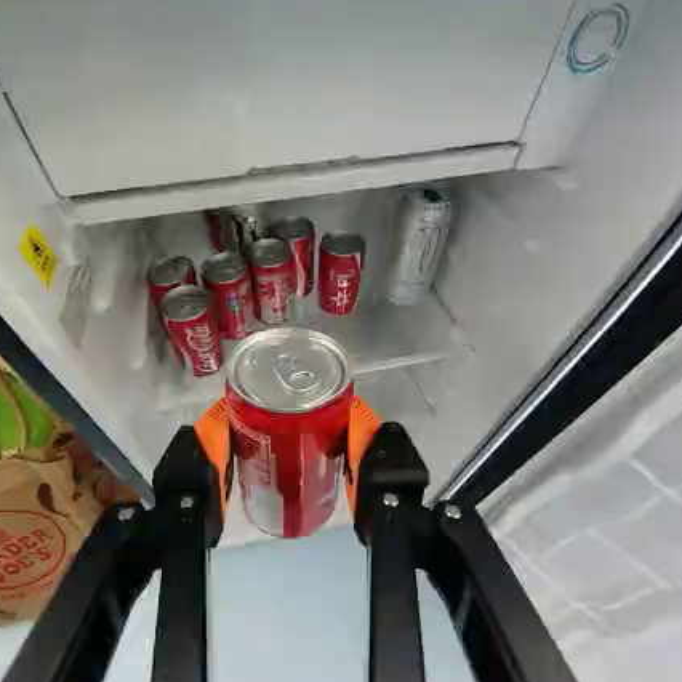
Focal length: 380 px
the silver can at (x=421, y=226) end-to-end length - 14.8 centimetres.
range to the red can at (x=282, y=474) - 16.0 centimetres.
distance from camera to the fridge at (x=37, y=116) - 20.9 centimetres.
the silver can at (x=421, y=226) measured width - 6.0 centimetres.
the silver can at (x=421, y=226) z-depth - 43.7 centimetres.
3D distance between the silver can at (x=421, y=226) and the fridge at (x=37, y=116) - 37.1 centimetres.
